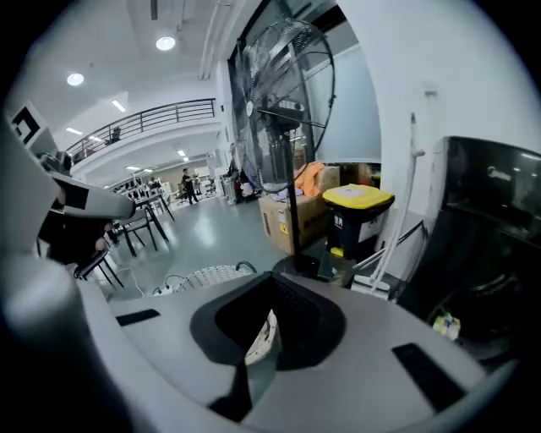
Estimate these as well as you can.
In this image, the depth of the basket at (204, 275) is roughly 521 millimetres.
The surface at (349, 198) lies at a distance from the basket at (204, 275) of about 890 millimetres.
Checking the surface at (182, 255) against the surface at (351, 276), the farther from the camera turns out to be the surface at (182, 255).
The surface at (349, 198) appears at a camera distance of 703 millimetres.
When the surface at (227, 176) and the surface at (345, 113) are compared by camera distance, the farther is the surface at (227, 176).
